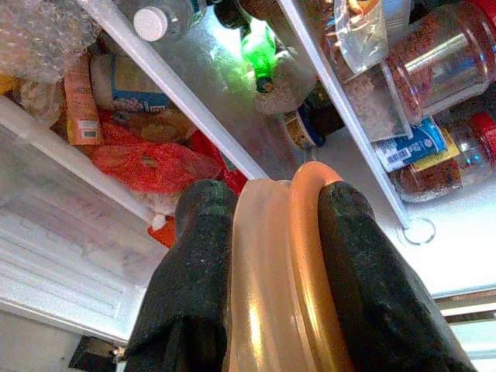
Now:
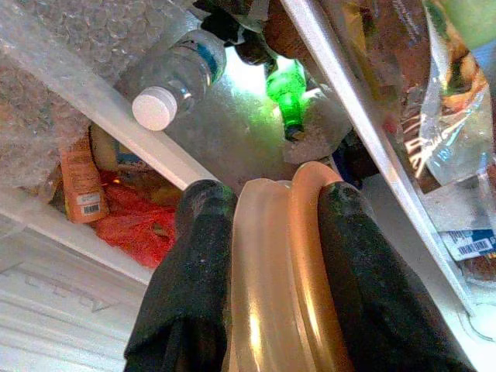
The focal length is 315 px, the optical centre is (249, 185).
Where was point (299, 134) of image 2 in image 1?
[268, 85]
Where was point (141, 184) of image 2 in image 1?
[132, 122]
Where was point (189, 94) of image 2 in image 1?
[176, 19]
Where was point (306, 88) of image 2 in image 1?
[275, 50]
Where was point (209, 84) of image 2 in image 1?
[192, 19]
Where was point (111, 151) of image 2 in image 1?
[107, 88]
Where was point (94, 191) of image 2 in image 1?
[93, 120]
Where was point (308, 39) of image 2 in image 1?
out of view
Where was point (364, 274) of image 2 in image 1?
on the gripper
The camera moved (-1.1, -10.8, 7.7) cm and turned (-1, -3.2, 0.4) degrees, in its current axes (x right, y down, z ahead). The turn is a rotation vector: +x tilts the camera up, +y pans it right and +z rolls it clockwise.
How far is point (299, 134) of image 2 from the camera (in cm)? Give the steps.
In image 1: (268, 85)
Lens distortion: small
Without the rotation = (268, 85) rotated by (1, 3.2, -0.4) degrees = (285, 78)
Disparity in y = 78 - 134 = -56 px
Pixels from centre = 78 - 185 = -107 px
Depth = (focal length · move down - pixels from centre · move ahead) / disparity = (315 · (-10.8) - (-107) · 7.7) / (-56) = (-3402 - (-823.9)) / (-56) = -2578.1 / (-56) = 46.0 cm
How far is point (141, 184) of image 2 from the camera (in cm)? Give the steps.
In image 1: (132, 122)
Lens distortion: small
Without the rotation = (132, 122) rotated by (1, 3.2, -0.4) degrees = (151, 118)
Disparity in y = 118 - 184 = -66 px
Pixels from centre = 118 - 185 = -67 px
Depth = (focal length · move down - pixels from centre · move ahead) / disparity = (315 · (-10.8) - (-67) · 7.7) / (-66) = (-3402 - (-515.9)) / (-66) = -2886.1 / (-66) = 43.7 cm
